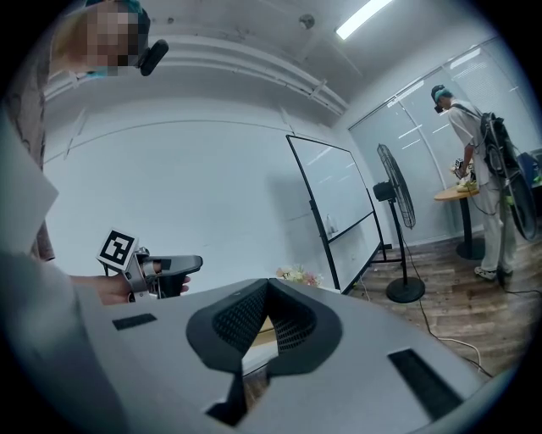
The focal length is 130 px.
Question: Between the surface at x=330, y=123 and the surface at x=304, y=163, what's closest to the camera?
Answer: the surface at x=304, y=163

Question: Between the surface at x=301, y=146 and the surface at x=181, y=158, what's closest to the camera?
Answer: the surface at x=181, y=158

Question: Between the surface at x=215, y=163 and the surface at x=237, y=106, what's closest to the camera?
Answer: the surface at x=215, y=163

Question: How much distance separates the camera from the surface at x=229, y=107 (inches)?
Answer: 46.9 in

Question: Find the real distance, not the image one, between the surface at x=301, y=146 and the surface at x=229, y=107. Answer in inches.
Answer: 39.4 in

Question: Calculate the distance from the surface at x=330, y=123 to the surface at x=304, y=163. Answer in inches.
Answer: 89.3 in

Question: Compute the norm of the vector from the surface at x=181, y=158 to the surface at x=215, y=163. Answer in inches.
Answer: 10.5 in

